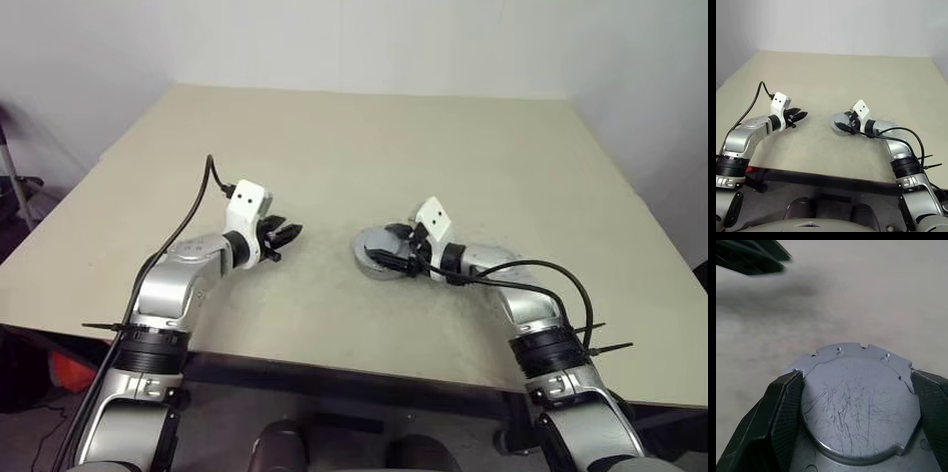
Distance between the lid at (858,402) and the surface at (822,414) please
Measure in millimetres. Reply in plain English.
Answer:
My estimate is 18mm.
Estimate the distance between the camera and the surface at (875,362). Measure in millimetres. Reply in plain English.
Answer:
It's about 109mm away.
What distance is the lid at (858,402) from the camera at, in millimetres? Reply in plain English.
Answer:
Roughly 91mm.
